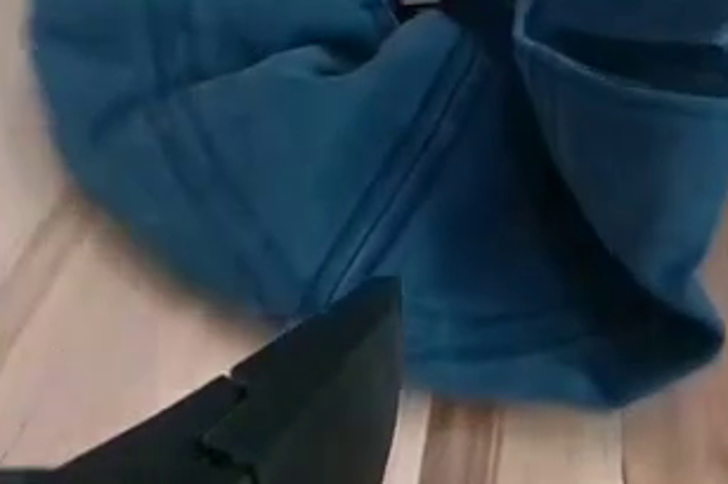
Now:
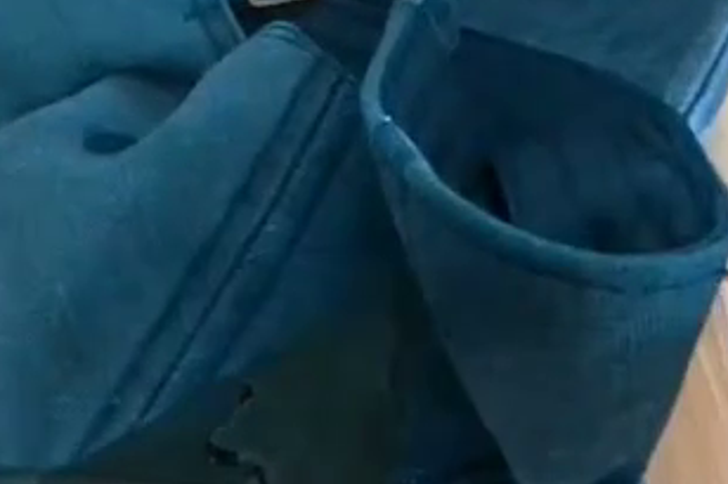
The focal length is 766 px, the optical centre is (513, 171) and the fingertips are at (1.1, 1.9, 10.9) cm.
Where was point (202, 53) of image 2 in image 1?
[371, 31]
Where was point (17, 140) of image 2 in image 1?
[276, 66]
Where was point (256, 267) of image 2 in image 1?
[434, 150]
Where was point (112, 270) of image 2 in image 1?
[348, 142]
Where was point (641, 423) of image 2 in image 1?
[705, 212]
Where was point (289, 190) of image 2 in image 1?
[453, 105]
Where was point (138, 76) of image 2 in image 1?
[328, 45]
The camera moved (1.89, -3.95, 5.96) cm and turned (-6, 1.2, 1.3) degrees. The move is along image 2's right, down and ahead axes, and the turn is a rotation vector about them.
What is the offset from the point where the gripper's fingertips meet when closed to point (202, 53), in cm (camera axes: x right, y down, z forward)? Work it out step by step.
In image 1: (371, 31)
Lens distortion: small
Without the rotation = (371, 31) rotated by (6, -1.2, -1.3) degrees = (346, -51)
Parallax in x = 346 - 202 = 144 px
Pixels from centre = 346 - 513 = -167 px
Depth = (focal length · move right - pixels from centre · move ahead) / parallax = (766 · 1.89 - (-167) · 5.96) / 144 = (1447.74 - (-995.32)) / 144 = 2443.06 / 144 = 17.0 cm
Right of the camera = (x - centre x) · depth / focal length = (202 - 513) · 17.0 / 766 = -6.9 cm
Down from the camera = (y - centre y) · depth / focal length = (53 - 171) · 17.0 / 766 = -2.6 cm
From the fingertips = (right, down, depth) - fingertips = (-6.9, -2.6, 17.0) - (1.1, 1.9, 10.9) = (-8.0, -4.5, 6.1) cm
Between the fingers? no
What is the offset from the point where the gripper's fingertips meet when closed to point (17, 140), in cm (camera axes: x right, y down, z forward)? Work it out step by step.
In image 1: (276, 66)
Lens distortion: small
Without the rotation = (276, 66) rotated by (6, -1.2, -1.3) degrees = (250, -12)
Parallax in x = 250 - 17 = 233 px
Pixels from centre = 250 - 513 = -263 px
Depth = (focal length · move right - pixels from centre · move ahead) / parallax = (766 · 1.89 - (-263) · 5.96) / 233 = (1447.74 - (-1567.48)) / 233 = 3015.22 / 233 = 12.9 cm
Right of the camera = (x - centre x) · depth / focal length = (17 - 513) · 12.9 / 766 = -8.4 cm
Down from the camera = (y - centre y) · depth / focal length = (140 - 171) · 12.9 / 766 = -0.5 cm
From the fingertips = (right, down, depth) - fingertips = (-8.4, -0.5, 12.9) - (1.1, 1.9, 10.9) = (-9.5, -2.4, 2.0) cm
Between the fingers? no
